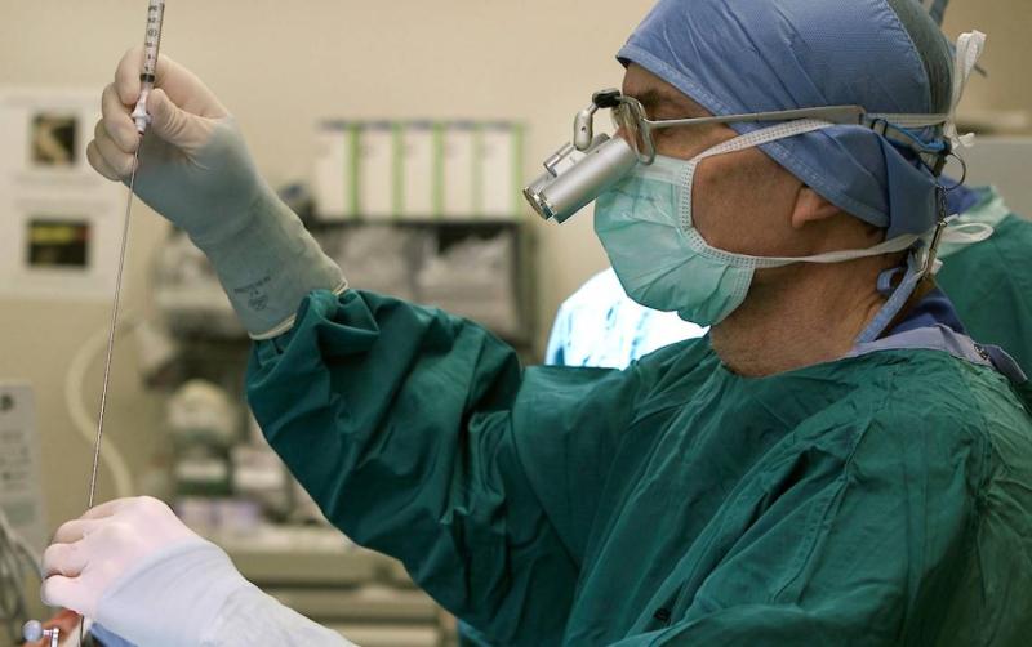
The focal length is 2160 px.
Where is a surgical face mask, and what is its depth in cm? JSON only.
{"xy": [677, 244], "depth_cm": 136.2}
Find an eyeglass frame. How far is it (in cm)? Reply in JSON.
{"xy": [826, 112], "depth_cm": 131.8}
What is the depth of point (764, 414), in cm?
132.6
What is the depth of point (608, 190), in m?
1.400
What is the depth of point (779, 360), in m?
1.358
